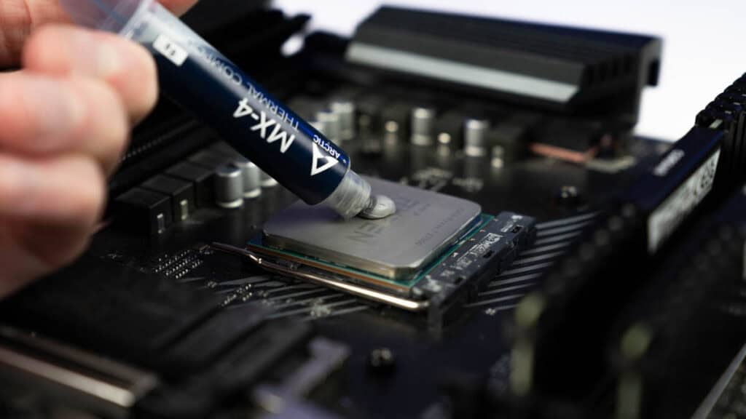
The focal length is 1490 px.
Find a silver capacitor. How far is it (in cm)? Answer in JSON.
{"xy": [228, 186], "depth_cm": 37.1}
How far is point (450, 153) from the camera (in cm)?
40.8
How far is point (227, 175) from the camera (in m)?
0.370
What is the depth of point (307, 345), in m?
0.294
